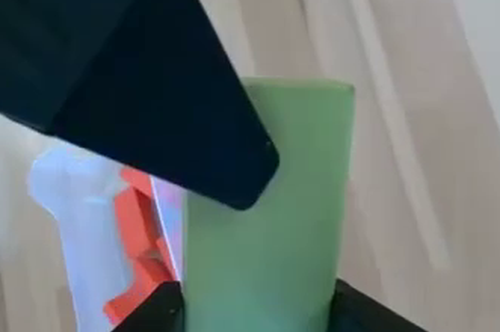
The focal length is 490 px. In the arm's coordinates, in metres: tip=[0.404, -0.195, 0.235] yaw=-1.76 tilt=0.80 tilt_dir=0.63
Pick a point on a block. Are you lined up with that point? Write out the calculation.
Block: pixel (272, 227)
Spot straight below the gripper: (256, 308)
Offset right in the image ~ 0.012 m
Offset up in the image ~ 0.016 m
Image right, in the arm's axes = (cos(yaw), sin(yaw)) = (cos(-1.76), sin(-1.76)) = (-0.188, -0.982)
Image up, in the arm's axes = (-sin(yaw), cos(yaw)) = (0.982, -0.188)
Move = offset right * image right + offset up * image up = 0.012 * (-0.188, -0.982) + 0.016 * (0.982, -0.188) = (0.013, -0.015) m
Target = tip + move = (0.404, -0.195) + (0.013, -0.015) = (0.417, -0.210) m
Length of the move = sqrt(0.013**2 + (-0.015)**2) = 0.01985 m
Lined up (within 0.02 m)? 0.01985 < 0.02, so yes
